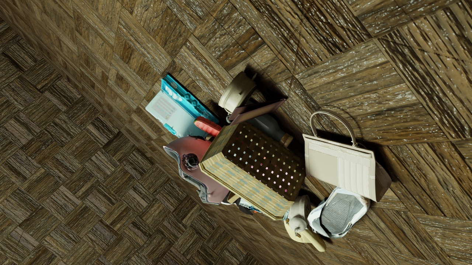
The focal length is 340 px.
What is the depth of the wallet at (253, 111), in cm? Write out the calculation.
Endpoints: (227, 118), (286, 98)
True size ≈ 13.8 cm
Size in pixels = sqrt((286 - 227)^2 + (118 - 98)^2) = 62 px
Distance = focal length * true size / size in pixels = 340 * 13.8 / 62 = 75.7 cm
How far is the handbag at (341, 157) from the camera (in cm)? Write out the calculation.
Endpoints: (304, 139), (390, 176)
True size ≈ 19.2 cm
Size in pixels = sqrt((390 - 304)^2 + (176 - 139)^2) = 94 px
Distance = focal length * true size / size in pixels = 340 * 19.2 / 94 = 69.4 cm
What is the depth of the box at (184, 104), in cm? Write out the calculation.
Endpoints: (158, 92), (206, 136)
True size ≈ 21.9 cm
Size in pixels = sqrt((206 - 158)^2 + (136 - 92)^2) = 65 px
Distance = focal length * true size / size in pixels = 340 * 21.9 / 65 = 114.6 cm
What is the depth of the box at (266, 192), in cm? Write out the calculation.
Endpoints: (233, 187), (300, 187)
True size ≈ 20.7 cm
Size in pixels = 300 - 233 = 67 px
Distance = focal length * true size / size in pixels = 340 * 20.7 / 67 = 105.0 cm
